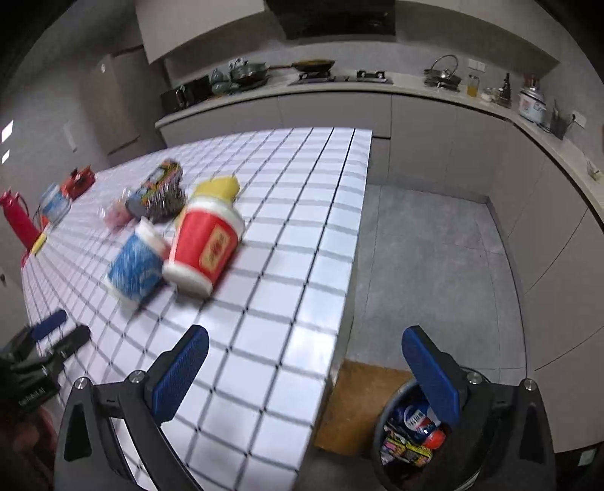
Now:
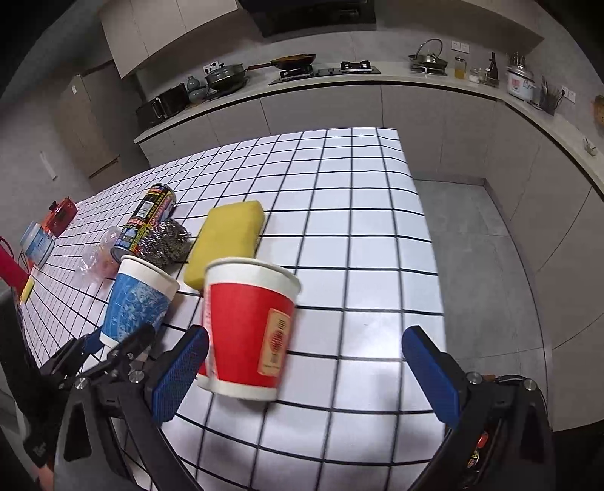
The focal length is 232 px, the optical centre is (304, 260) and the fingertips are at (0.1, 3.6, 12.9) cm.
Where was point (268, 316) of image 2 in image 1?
[213, 229]
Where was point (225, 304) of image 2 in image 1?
[190, 221]
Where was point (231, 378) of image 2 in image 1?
[181, 262]
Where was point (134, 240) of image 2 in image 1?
[145, 196]
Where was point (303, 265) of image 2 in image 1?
[257, 218]
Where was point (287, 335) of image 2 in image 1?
[225, 250]
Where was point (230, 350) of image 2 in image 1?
[185, 246]
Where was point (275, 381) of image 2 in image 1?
[209, 276]
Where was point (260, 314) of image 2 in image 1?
[209, 228]
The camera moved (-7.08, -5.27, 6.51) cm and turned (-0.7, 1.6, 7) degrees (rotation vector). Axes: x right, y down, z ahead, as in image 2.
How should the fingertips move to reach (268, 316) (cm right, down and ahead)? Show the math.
Match in image 1: (213, 229)
Lens distortion: small
With the camera's turn undone = (213, 229) rotated by (0.7, -1.6, -7) degrees = (202, 238)
Disparity in y = 238 - 316 = -78 px
Pixels from centre = 238 - 260 = -22 px
Depth = (focal length * move down - pixels from centre * move ahead) / disparity = (232 * (-5.27) - (-22) * 6.51) / (-78) = (-1222.64 - (-143.22)) / (-78) = -1079.42 / (-78) = 13.8 cm
Right of the camera = (x - centre x) * depth / focal length = (268 - 304) * 13.8 / 232 = -2.1 cm
Down from the camera = (y - centre y) * depth / focal length = (316 - 260) * 13.8 / 232 = 3.3 cm
From the fingertips = (right, down, depth) - fingertips = (-2.1, 3.3, 13.8) - (0.1, 3.6, 12.9) = (-2.2, -0.3, 0.9) cm
If I closed now, would that point be between the fingertips? maybe
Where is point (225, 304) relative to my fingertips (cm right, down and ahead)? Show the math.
Match in image 1: (190, 221)
Lens distortion: too large to triangulate
Estimated depth ~ 12.9 cm
Right of the camera ~ -4.6 cm
Down from the camera ~ 2.5 cm
From the fingertips = (right, down, depth) - fingertips = (-4.6, 2.5, 12.9) - (0.1, 3.6, 12.9) = (-4.7, -1.1, 0.0) cm
If I closed now, would that point be between the fingertips? maybe
